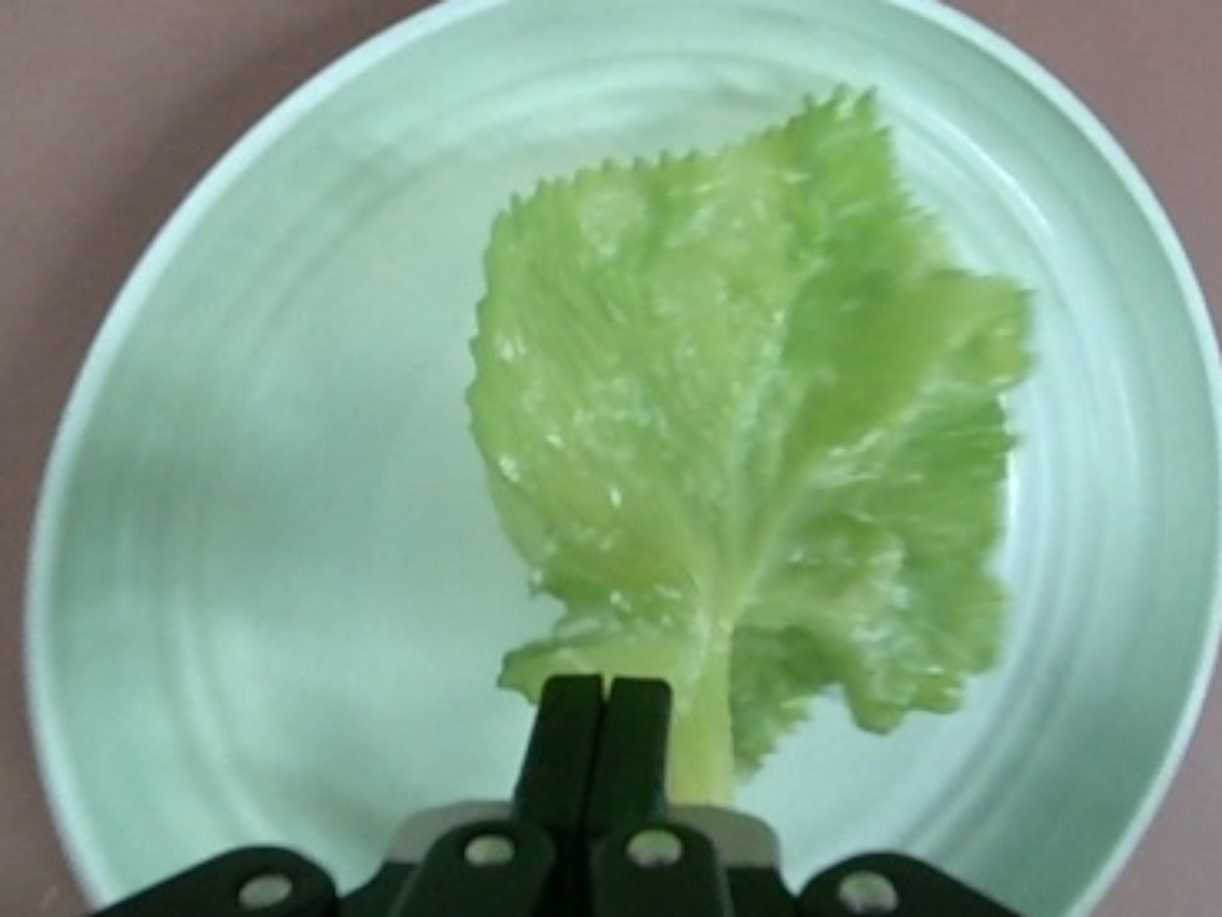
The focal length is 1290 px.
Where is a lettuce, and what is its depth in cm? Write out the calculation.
Pixel: (745, 367)
Edges: (724, 151), (793, 722)
Size in the image = sqrt((793 - 724)**2 + (722 - 151)**2) = 575 px
Physical size ~ 7.8 cm
Distance from the camera = focal length * physical size / size in the image = 1290 * 7.8 / 575 = 17.5 cm
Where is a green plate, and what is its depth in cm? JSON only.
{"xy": [280, 586], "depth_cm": 19.8}
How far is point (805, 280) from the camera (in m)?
0.17
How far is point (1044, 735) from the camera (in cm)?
24.0
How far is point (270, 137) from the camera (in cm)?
17.8
